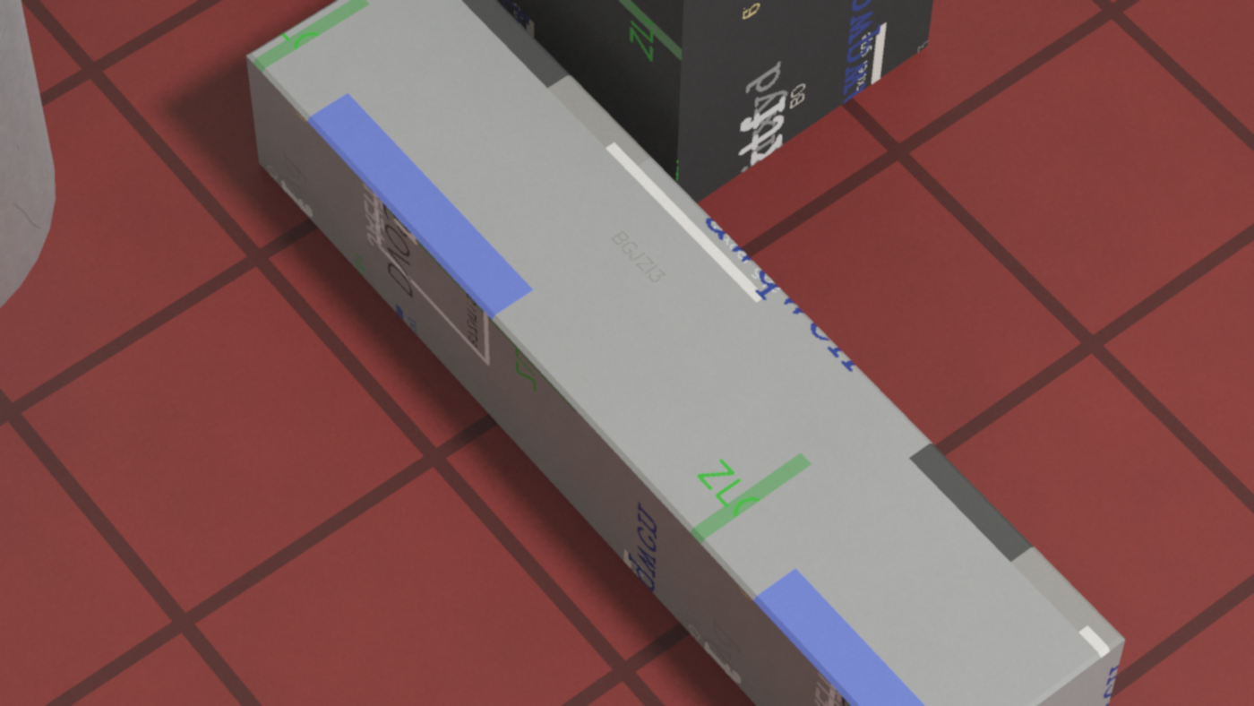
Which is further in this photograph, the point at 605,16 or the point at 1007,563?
the point at 605,16

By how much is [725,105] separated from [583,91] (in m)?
0.028

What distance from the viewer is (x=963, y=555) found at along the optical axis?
646mm

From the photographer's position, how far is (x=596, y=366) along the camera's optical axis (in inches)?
26.21

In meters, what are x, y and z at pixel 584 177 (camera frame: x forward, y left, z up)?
(0.687, 0.008, 0.032)

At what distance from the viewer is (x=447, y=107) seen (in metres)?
0.695

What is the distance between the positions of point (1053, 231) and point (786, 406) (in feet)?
0.294

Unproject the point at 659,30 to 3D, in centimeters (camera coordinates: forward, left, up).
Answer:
(68.4, -0.6, 5.8)

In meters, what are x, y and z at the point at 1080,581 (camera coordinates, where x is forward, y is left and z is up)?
(0.685, -0.082, -0.041)

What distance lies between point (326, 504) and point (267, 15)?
4.45 inches

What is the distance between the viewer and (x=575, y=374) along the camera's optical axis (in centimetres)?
66.5

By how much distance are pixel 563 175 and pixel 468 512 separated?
0.209ft

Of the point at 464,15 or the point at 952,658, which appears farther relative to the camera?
the point at 464,15

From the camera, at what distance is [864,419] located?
2.167ft

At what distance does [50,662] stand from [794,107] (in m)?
0.177

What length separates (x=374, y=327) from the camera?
0.712m

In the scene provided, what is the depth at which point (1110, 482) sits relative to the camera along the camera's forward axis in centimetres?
69.6

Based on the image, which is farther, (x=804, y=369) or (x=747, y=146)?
(x=747, y=146)

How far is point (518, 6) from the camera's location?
72.9cm

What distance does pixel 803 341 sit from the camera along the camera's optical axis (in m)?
0.669

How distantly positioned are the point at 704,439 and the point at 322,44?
0.361ft
